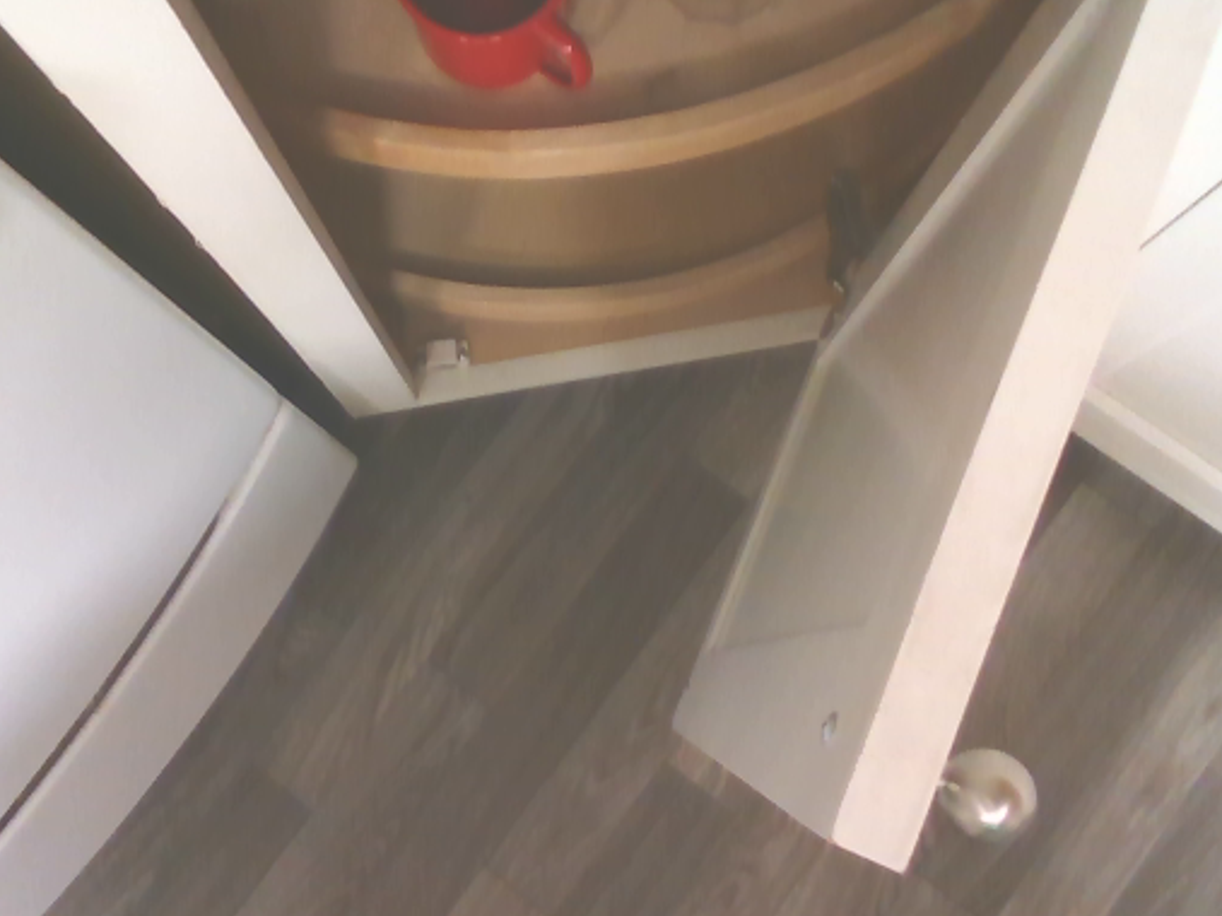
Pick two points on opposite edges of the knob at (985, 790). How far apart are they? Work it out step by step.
Real span: about 6.6 cm
Edge pixels: (985, 748), (985, 840)
Span in pixels = 840 - 748 = 92 px
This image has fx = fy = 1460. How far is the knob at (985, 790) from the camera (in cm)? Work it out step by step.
Depth = focal length * real span / span in pixels = 1460 * 6.6 / 92 = 104.7 cm
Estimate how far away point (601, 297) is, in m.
1.027
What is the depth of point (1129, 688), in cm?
110.7
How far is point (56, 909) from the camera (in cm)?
112.3
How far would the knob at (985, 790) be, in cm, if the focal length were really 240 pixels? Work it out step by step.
Depth = focal length * real span / span in pixels = 240 * 6.6 / 92 = 17.2 cm
